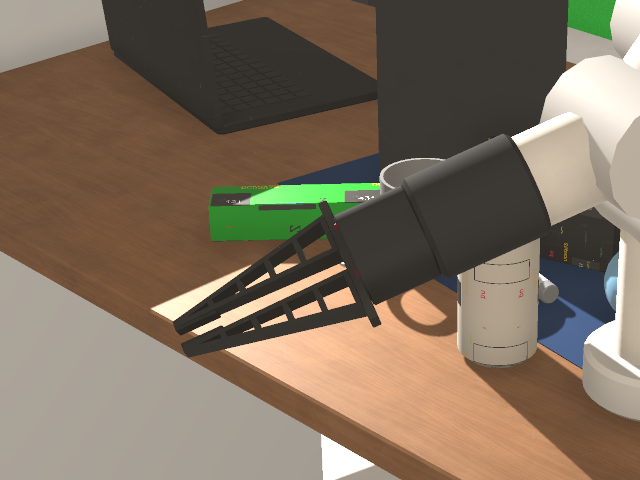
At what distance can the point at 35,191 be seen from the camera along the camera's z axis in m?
1.522

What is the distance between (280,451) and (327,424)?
128.7cm

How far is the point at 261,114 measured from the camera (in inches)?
65.19

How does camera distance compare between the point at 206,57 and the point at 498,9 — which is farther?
the point at 206,57

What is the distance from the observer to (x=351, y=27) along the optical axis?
195.3 cm

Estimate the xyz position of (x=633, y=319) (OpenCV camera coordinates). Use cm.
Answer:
(22.7, 5.8, 109.7)

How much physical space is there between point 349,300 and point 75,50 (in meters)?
0.761

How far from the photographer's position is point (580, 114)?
0.953 metres

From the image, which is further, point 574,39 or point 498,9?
point 574,39

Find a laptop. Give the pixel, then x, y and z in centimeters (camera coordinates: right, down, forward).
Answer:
(244, 61), at (-9.0, -21.3, 181.1)

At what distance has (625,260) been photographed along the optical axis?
1087 mm

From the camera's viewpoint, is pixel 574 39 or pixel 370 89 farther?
pixel 574 39

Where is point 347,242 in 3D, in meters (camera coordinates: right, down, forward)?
(0.017, 0.002, 0.949)

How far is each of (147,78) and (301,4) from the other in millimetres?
338

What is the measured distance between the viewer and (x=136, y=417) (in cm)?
217.8

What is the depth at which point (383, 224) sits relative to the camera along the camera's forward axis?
3.113 ft

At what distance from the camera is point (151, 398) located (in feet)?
7.176

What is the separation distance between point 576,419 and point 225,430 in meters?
1.256
